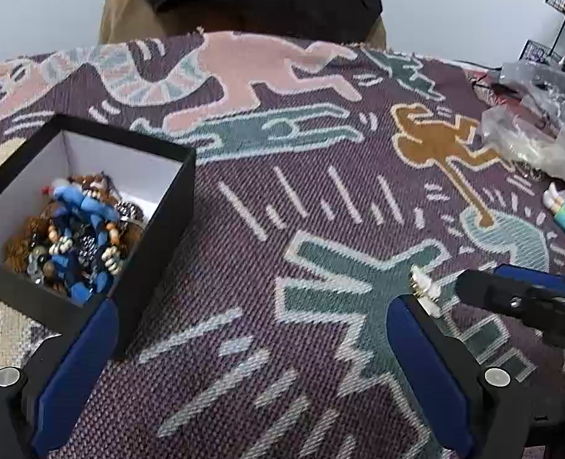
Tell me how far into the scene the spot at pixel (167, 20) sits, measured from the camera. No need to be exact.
The depth at the spot at pixel (167, 20) is 50 cm.

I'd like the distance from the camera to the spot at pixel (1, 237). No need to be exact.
As far as I can tell, the spot at pixel (1, 237) is 18 cm from the camera.

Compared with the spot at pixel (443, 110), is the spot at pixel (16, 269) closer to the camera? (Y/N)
Y

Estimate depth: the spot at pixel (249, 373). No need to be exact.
The estimated depth of the spot at pixel (249, 373) from the camera is 20 cm.

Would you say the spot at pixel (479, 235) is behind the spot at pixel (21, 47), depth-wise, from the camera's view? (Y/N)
N

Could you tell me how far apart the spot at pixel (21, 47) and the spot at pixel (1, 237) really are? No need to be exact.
Between the spot at pixel (21, 47) and the spot at pixel (1, 237), the distance is 160 cm.

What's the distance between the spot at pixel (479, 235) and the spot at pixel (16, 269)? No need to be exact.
The real-world distance between the spot at pixel (479, 235) and the spot at pixel (16, 269) is approximately 35 cm.

